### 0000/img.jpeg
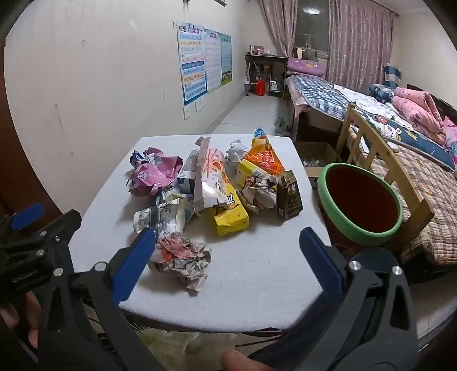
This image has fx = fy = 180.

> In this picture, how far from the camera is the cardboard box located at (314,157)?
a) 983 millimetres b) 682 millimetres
a
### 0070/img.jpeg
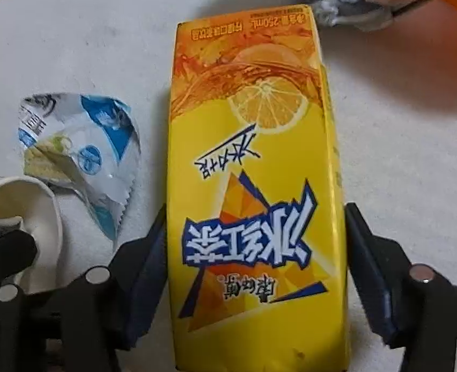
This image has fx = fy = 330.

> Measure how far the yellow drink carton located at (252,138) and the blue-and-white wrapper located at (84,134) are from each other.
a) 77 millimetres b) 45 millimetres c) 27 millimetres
a
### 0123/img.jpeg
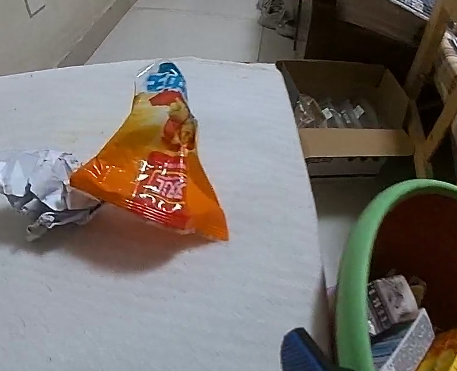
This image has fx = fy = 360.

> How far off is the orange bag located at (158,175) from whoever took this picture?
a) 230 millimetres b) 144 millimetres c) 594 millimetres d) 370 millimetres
a
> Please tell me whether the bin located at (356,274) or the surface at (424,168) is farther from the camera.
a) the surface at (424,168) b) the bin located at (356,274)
a
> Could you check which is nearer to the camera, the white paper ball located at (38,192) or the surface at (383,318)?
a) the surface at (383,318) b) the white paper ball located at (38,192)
b
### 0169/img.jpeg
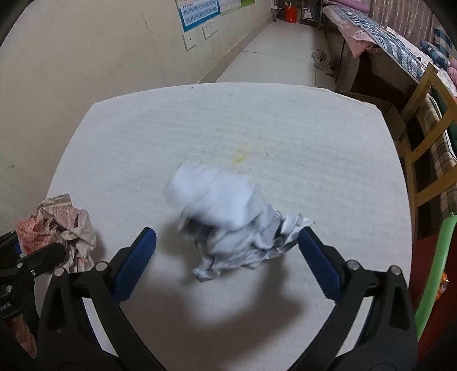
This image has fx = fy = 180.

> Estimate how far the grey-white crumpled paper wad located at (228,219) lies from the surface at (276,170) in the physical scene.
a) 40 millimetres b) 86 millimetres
b
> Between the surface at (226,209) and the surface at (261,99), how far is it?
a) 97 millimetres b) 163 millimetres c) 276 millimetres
b
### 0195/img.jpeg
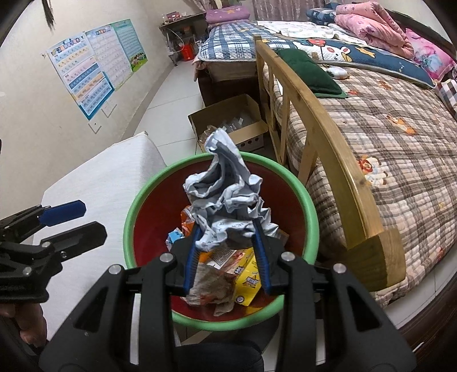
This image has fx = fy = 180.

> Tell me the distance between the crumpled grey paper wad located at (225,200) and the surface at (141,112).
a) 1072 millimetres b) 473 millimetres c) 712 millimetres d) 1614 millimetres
d
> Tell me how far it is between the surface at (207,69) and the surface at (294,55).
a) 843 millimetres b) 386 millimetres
b
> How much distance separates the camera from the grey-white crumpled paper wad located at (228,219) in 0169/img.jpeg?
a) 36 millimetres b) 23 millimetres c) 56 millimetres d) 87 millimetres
d
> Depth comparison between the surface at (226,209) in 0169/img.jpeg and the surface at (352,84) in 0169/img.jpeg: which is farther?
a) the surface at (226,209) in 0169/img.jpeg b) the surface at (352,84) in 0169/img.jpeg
b
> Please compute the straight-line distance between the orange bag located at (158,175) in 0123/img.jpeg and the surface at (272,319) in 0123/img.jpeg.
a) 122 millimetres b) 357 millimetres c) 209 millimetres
a
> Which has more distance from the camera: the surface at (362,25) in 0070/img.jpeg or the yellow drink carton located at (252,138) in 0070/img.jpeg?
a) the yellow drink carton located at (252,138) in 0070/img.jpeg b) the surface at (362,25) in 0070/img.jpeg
b
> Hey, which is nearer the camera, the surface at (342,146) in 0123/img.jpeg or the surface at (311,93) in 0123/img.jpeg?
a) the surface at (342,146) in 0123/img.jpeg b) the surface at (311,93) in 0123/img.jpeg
a
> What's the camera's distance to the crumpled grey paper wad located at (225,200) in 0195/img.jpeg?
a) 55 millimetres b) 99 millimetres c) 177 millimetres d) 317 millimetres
b
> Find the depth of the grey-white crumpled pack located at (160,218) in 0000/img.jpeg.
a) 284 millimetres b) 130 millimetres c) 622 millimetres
a
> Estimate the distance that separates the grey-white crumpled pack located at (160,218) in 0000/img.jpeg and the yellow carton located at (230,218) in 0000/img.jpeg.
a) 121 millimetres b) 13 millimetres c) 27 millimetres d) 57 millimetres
a
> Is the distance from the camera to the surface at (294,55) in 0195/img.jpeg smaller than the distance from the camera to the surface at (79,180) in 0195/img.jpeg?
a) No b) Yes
a
